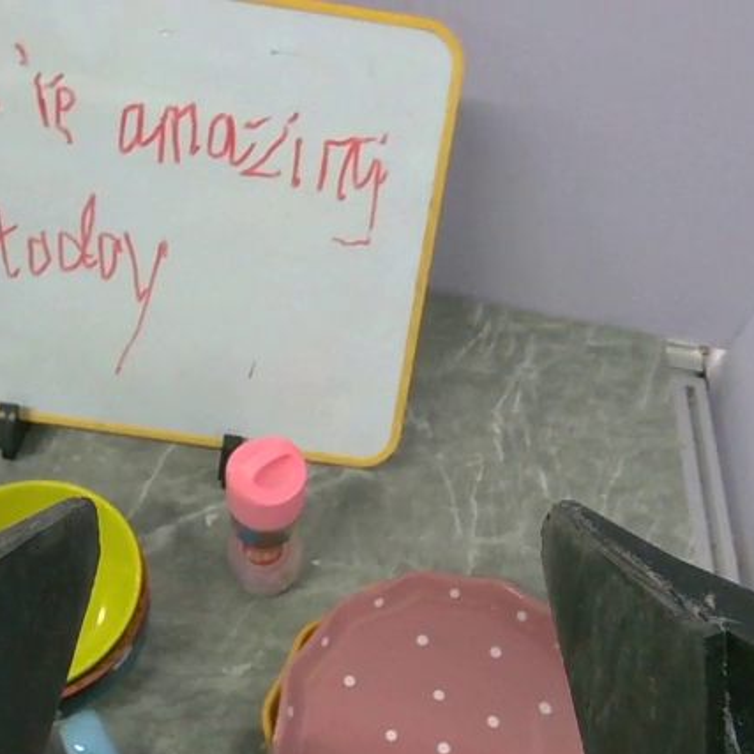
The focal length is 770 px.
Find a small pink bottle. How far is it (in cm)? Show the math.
Pixel: (265, 463)
Edges: (232, 516), (297, 516)
Span in the image = 297 - 232 = 65 px
Actual span ≈ 3.5 cm
Depth = focal length * actual span / span in the image = 770 * 3.5 / 65 = 41.5 cm
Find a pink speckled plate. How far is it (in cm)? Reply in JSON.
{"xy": [426, 733], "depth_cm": 42.4}
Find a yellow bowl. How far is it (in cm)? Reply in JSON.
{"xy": [119, 583], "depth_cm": 40.7}
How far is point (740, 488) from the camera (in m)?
0.604
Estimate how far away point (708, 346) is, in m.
0.672
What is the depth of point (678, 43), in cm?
48.3
